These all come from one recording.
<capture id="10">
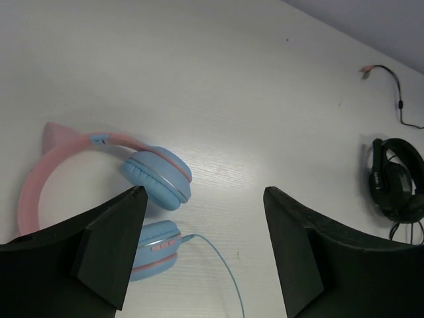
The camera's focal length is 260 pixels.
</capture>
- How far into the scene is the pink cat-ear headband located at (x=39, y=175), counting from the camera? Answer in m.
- About 0.300 metres
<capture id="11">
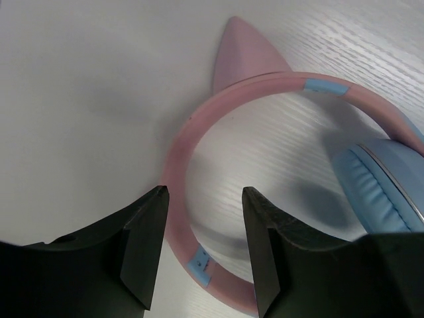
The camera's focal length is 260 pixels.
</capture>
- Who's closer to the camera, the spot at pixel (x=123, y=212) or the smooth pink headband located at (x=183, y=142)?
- The spot at pixel (x=123, y=212)
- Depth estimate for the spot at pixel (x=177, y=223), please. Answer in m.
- About 0.201 metres
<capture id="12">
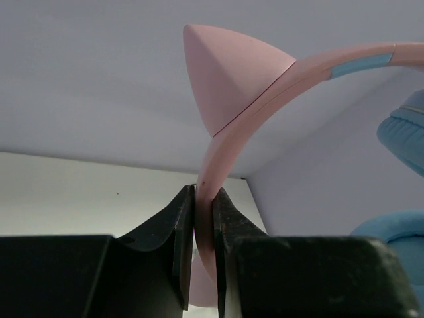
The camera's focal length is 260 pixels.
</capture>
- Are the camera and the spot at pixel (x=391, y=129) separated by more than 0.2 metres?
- No
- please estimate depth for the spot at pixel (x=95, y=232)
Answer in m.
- About 0.596 metres
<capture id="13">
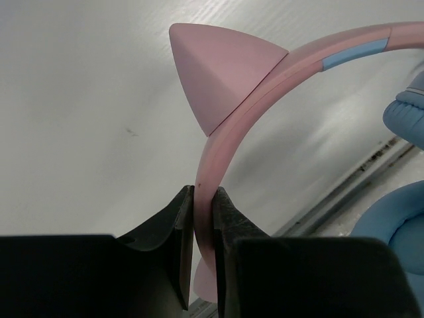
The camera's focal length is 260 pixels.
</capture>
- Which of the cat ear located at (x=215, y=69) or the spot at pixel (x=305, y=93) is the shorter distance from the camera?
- The cat ear located at (x=215, y=69)
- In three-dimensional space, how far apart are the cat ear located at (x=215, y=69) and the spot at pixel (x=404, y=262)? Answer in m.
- About 0.156 metres
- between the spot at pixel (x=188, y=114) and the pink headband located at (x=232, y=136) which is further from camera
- The spot at pixel (x=188, y=114)
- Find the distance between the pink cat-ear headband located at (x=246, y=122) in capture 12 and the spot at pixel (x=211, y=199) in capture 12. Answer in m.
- About 0.040 metres
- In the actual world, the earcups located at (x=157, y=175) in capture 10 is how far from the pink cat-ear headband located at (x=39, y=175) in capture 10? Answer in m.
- About 0.141 metres
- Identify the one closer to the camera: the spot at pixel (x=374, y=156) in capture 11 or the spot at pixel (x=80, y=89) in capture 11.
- The spot at pixel (x=374, y=156) in capture 11
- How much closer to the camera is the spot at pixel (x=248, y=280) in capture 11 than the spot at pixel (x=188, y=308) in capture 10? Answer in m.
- 0.116 metres
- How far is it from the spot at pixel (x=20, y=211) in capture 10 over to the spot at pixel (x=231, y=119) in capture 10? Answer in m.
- About 0.310 metres
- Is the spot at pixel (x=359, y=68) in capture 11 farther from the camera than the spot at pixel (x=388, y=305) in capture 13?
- Yes
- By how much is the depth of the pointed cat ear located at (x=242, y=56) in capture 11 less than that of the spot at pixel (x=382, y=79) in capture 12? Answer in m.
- 0.611 metres
